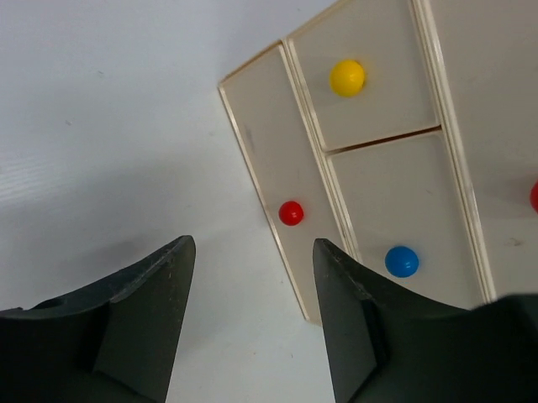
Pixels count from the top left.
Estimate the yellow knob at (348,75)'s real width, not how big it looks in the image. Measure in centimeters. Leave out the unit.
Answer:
1.9
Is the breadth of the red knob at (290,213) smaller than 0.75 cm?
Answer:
No.
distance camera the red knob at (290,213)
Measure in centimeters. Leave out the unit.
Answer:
24.5
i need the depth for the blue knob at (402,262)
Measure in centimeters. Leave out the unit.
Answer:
19.4
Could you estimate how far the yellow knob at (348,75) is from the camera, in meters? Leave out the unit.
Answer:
0.172
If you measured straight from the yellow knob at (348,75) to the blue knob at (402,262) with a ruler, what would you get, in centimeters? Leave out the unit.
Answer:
11.1
